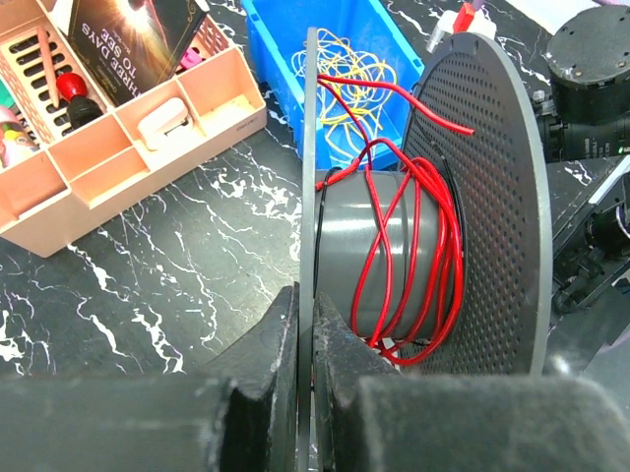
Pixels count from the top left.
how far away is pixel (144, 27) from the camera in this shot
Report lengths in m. About 0.46 meters.
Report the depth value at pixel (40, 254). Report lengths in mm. About 488 millimeters.
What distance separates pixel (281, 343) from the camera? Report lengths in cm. About 9 centimeters.
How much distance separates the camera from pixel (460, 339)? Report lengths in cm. About 16 centimeters.
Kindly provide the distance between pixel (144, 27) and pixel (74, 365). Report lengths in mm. About 380 millimeters.
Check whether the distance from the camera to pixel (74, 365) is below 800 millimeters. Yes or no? Yes.
